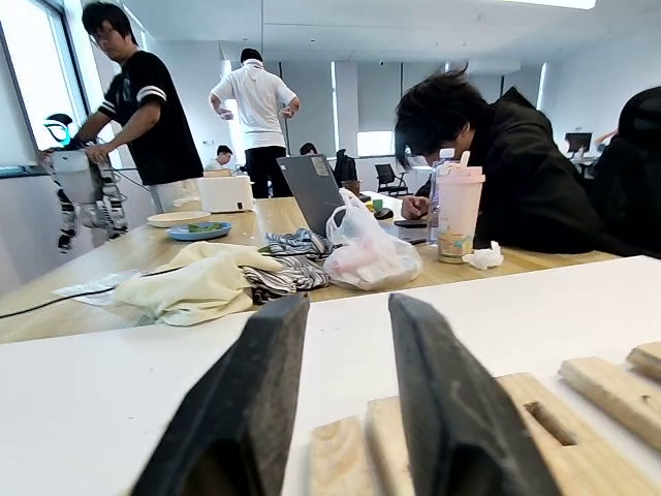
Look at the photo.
Q1. What is the Euclidean distance between the spot at pixel (x=312, y=240) and the spot at pixel (x=398, y=456) in m?
A1. approx. 0.497 m

Q2. If you measured straight from the spot at pixel (x=277, y=346) to the spot at pixel (x=91, y=402) with a ruler, what would you get in m?
A2. approx. 0.292 m

Q3. What's the distance from my viewpoint to the spot at pixel (x=398, y=456) in m?
A3. approx. 0.181 m

